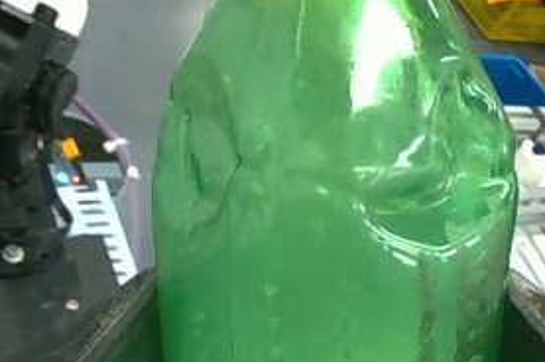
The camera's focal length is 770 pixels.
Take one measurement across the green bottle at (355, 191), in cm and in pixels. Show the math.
Real span ≈ 5.7 cm
Opposite edges: (154, 191), (518, 191)
Span in pixels = 518 - 154 = 364 px
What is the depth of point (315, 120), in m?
0.105
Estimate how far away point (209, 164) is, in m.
0.112
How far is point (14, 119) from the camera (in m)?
0.456
